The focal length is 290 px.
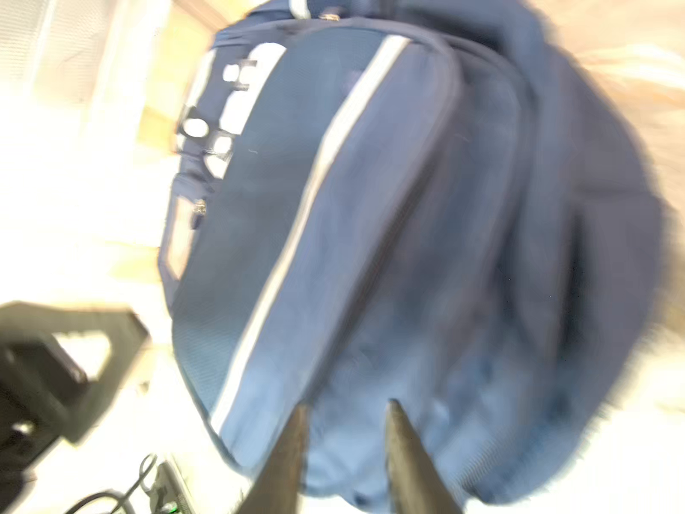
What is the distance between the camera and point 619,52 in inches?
6.31

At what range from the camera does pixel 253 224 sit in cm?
17.6

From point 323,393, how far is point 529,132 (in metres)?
0.135

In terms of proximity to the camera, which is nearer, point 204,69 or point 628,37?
point 628,37

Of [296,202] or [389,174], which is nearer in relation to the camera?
[389,174]

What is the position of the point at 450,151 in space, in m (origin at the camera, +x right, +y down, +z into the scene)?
(0.044, -0.041, 0.117)

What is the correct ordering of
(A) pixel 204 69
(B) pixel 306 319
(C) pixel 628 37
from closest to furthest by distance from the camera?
(B) pixel 306 319
(C) pixel 628 37
(A) pixel 204 69

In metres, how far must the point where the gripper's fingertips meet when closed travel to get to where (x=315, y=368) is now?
0.032

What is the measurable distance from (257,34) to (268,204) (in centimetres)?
16.4

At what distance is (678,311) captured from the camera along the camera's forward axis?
0.135 meters

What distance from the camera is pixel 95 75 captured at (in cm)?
43.1

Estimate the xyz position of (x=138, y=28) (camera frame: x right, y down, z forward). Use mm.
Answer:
(-315, -332, 442)

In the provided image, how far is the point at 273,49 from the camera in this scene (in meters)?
0.216

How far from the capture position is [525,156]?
0.377ft

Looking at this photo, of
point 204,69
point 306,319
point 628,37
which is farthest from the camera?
point 204,69

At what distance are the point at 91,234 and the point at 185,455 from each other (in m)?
0.399

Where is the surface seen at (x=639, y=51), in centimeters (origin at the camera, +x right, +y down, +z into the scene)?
(16.5, -10.7, 15.5)

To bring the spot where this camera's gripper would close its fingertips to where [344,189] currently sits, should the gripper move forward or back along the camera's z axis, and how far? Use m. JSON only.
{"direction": "forward", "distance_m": 0.035}

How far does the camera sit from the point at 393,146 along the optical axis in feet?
0.391

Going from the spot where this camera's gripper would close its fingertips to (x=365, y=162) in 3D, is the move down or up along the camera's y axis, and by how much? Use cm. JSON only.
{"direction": "up", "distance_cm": 8.8}

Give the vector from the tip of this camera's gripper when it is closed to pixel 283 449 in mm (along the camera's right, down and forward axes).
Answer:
(-15, -3, -21)

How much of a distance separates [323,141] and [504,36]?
0.097m

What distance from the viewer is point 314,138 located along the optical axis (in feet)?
0.498

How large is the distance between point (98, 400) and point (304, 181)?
0.134 metres

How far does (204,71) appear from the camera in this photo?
28.3 centimetres

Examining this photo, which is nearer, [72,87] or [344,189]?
[344,189]

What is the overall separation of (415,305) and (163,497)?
54.6cm
